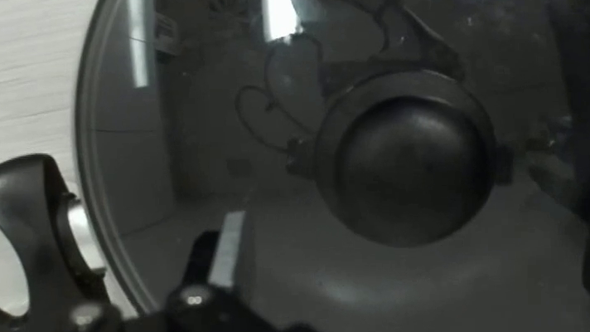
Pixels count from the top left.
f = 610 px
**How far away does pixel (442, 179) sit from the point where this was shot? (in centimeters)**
Roughly 17.8 centimeters.

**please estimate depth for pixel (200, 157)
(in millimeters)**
Roughly 227 millimeters from the viewpoint.

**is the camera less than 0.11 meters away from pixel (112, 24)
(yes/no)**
no

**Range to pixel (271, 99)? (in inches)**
The depth is 8.4 inches.

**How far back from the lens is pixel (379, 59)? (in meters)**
Roughly 0.201 meters from the viewpoint.

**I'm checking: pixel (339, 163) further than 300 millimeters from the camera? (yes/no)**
no

